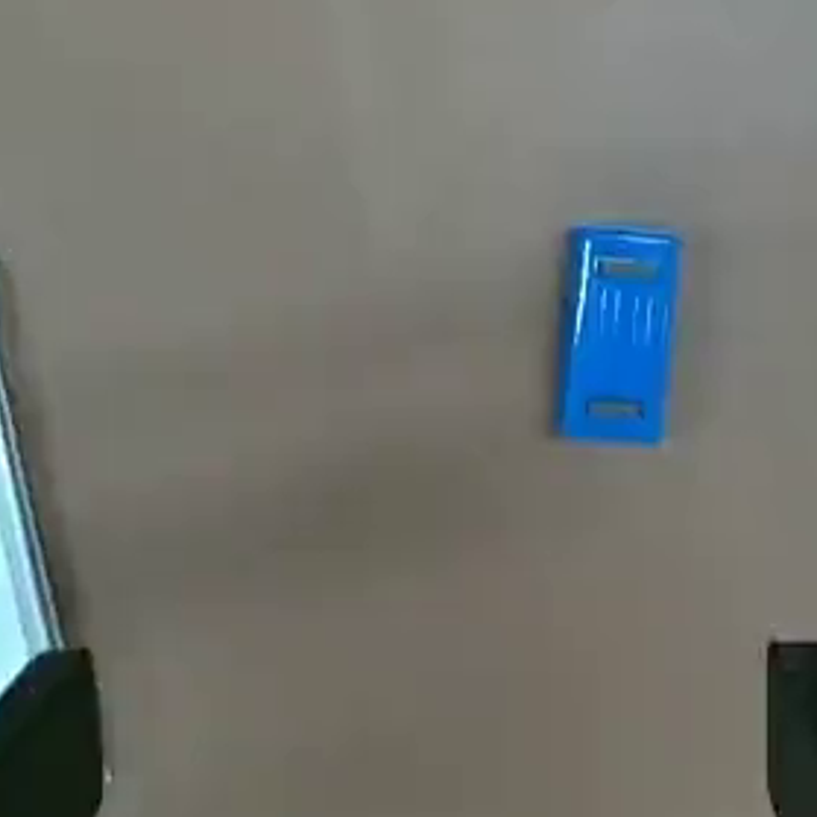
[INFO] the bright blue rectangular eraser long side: 0.108 m.
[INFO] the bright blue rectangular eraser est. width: 0.054 m.
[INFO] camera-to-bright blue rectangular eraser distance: 0.561 m.
